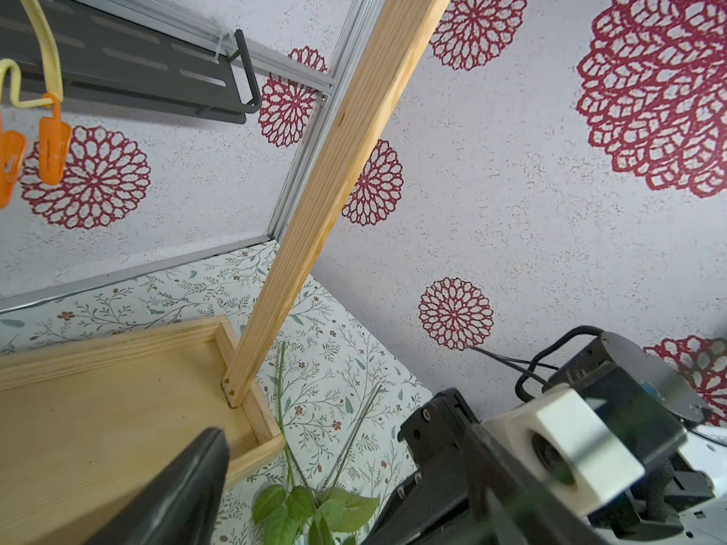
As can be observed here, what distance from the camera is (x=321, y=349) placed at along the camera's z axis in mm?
658

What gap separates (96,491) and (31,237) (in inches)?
13.67

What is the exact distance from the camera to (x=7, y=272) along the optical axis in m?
0.42

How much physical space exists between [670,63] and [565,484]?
633mm

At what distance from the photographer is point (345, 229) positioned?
32.73 inches

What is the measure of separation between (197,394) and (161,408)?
0.05m

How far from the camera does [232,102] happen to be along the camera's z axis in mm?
448

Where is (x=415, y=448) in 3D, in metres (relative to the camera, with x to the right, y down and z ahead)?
(0.033, 0.108, 0.202)

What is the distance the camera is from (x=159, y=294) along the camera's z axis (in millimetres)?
555

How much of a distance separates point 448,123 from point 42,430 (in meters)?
0.78

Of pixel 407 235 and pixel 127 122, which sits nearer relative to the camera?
pixel 127 122

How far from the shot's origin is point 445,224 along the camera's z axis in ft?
2.27

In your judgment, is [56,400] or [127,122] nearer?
[56,400]

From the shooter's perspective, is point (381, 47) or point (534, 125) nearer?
point (381, 47)

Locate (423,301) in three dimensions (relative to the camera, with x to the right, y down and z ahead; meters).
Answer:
(0.145, 0.069, 0.765)

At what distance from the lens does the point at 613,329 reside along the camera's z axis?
0.58m

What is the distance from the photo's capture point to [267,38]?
1.738 ft
